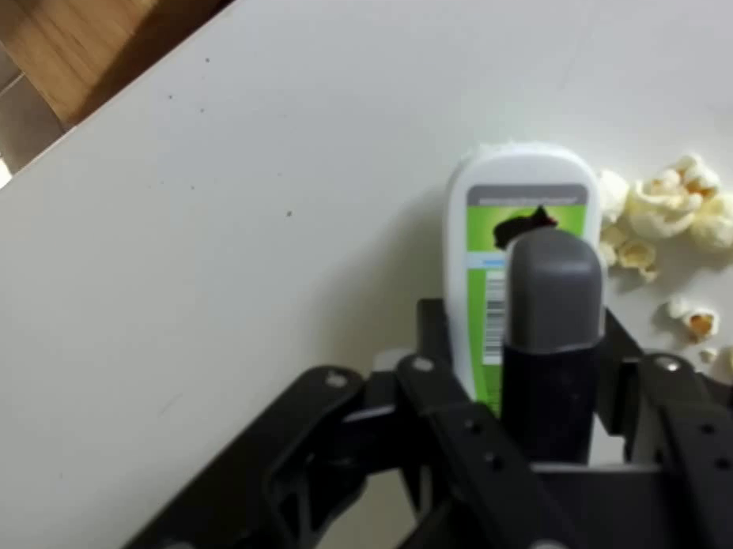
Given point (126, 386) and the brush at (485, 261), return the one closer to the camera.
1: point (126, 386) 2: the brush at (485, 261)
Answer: 2
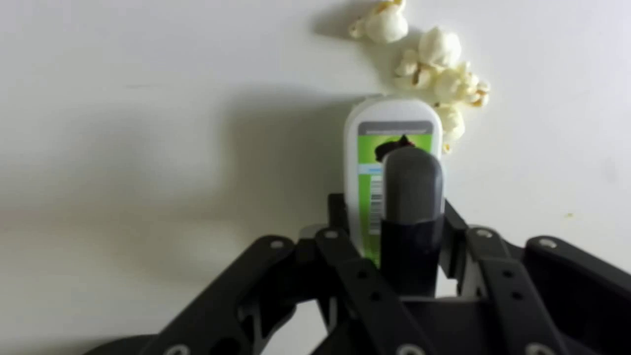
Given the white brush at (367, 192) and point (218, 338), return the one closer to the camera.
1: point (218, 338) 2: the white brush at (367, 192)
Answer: 1
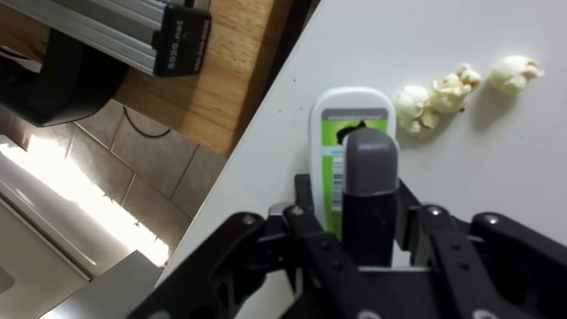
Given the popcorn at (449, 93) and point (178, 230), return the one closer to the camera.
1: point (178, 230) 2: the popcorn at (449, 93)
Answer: 2
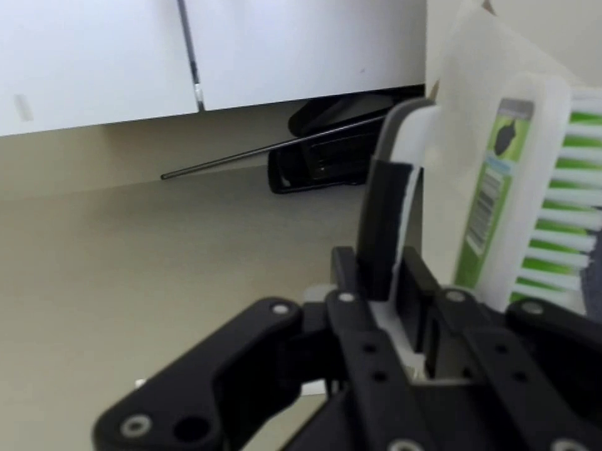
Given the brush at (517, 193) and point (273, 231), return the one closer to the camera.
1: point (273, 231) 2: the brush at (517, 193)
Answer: 2
